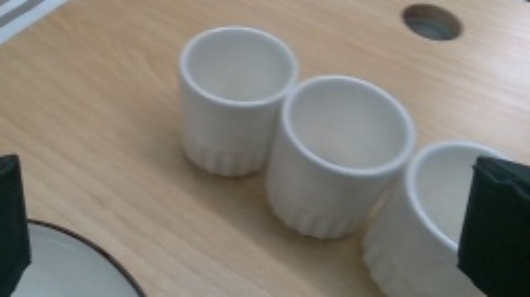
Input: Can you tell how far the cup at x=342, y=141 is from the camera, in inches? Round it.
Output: approximately 10 in
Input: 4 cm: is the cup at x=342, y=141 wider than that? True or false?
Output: true
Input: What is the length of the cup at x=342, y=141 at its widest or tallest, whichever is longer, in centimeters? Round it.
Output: approximately 8 cm
